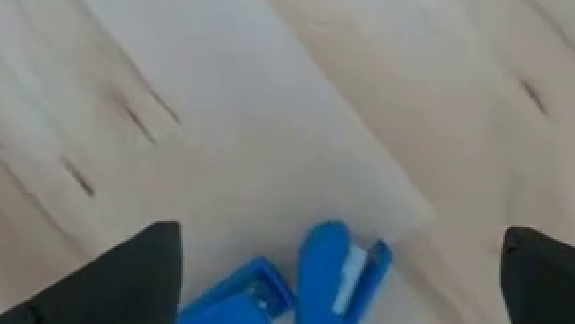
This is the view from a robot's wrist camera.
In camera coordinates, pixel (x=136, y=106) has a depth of 20.0 cm.
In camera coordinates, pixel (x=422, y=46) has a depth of 19.2 cm.
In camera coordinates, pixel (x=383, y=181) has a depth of 20.0 cm.
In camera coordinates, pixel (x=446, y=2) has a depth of 19.0 cm.
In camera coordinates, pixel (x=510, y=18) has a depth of 19.0 cm.
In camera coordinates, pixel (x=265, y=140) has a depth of 20.0 cm.
